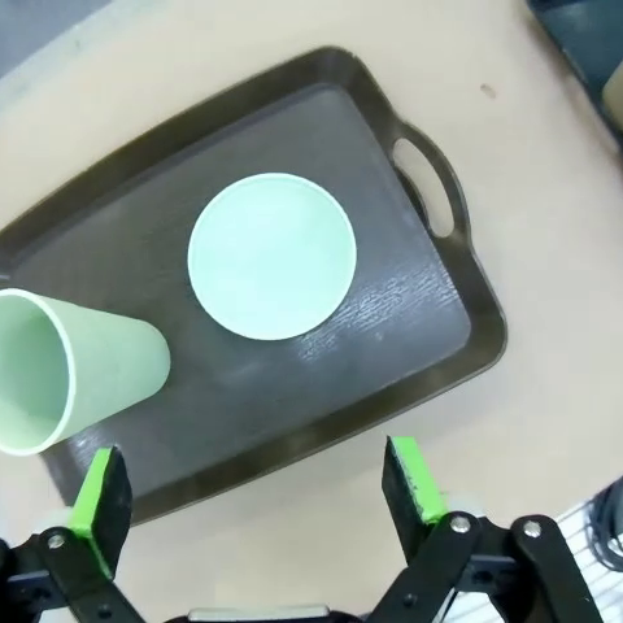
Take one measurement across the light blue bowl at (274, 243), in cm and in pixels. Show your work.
Real size ≈ 13.1 cm
Edges: (272, 173), (272, 339)
Apparent size = 339 − 173 = 166 px
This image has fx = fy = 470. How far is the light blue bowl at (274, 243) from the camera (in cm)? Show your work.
Distance = focal length × real size ÷ apparent size = 470 × 13.1 ÷ 166 = 37.1 cm
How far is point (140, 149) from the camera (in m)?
0.396
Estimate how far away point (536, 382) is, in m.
0.342
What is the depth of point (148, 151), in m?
0.397
